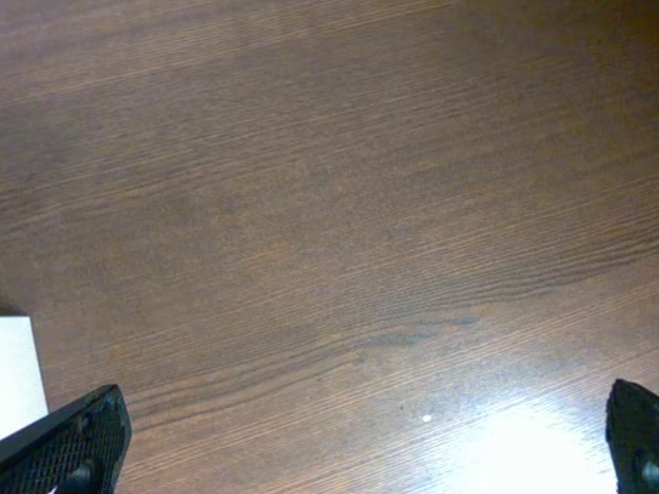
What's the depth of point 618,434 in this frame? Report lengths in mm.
82 millimeters.
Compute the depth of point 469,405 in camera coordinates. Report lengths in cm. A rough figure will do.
37 centimeters.
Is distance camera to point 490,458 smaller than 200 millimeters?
No.
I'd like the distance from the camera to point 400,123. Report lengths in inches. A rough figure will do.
16 inches.
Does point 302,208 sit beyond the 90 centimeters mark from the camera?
No.
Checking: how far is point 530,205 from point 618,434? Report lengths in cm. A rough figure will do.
35 centimeters.
